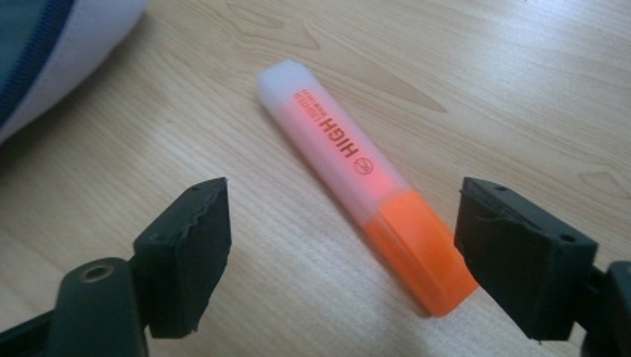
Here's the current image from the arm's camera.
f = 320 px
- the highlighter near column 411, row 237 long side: 11.8cm.
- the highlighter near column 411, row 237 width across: 2.4cm.
